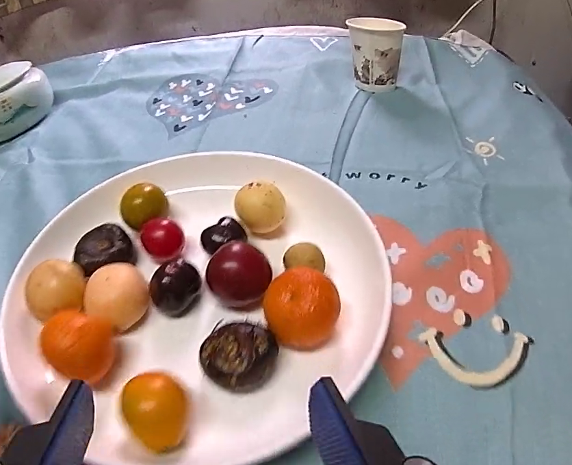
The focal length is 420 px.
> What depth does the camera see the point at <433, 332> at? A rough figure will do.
25 centimetres.
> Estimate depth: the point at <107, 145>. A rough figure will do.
44 centimetres.
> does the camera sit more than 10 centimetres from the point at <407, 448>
Yep.
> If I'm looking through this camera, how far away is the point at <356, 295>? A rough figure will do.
26 centimetres.
